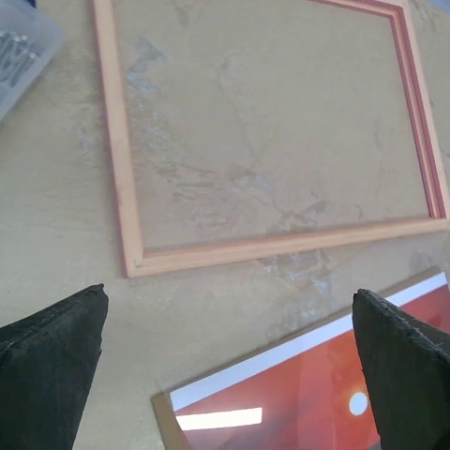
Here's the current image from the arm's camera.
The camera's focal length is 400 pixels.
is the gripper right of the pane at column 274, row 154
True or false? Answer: False.
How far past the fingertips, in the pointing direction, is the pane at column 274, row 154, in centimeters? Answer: Close to 28.2 cm.
